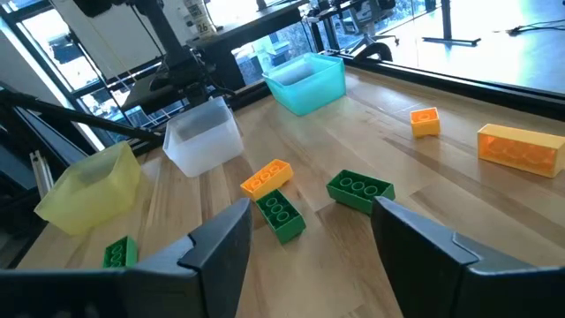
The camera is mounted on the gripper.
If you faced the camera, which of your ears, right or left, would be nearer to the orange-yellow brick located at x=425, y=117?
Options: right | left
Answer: left
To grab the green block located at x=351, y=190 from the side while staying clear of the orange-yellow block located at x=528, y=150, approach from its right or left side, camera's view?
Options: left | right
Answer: left
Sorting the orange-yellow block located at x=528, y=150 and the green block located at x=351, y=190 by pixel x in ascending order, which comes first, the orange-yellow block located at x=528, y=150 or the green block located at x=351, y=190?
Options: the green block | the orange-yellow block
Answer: the green block
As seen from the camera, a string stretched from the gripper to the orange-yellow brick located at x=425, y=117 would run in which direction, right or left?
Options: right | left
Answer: right
